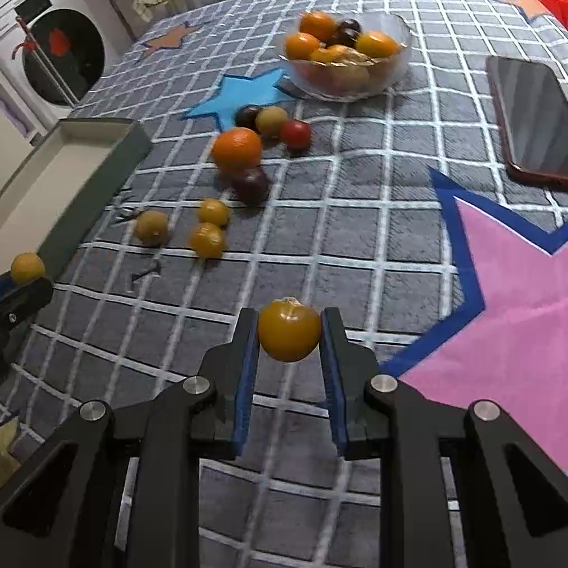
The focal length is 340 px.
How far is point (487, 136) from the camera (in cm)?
22.3
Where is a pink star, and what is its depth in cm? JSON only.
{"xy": [542, 326], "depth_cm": 14.4}
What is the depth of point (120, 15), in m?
1.64
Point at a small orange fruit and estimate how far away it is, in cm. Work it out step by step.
Location: (289, 331)
Opposite edges: (289, 297), (289, 363)
Apparent size = 363 - 297 = 66 px
Real size ≈ 2.2 cm
Depth = focal length × real size / apparent size = 340 × 2.2 / 66 = 11.3 cm
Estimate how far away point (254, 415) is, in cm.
16.3
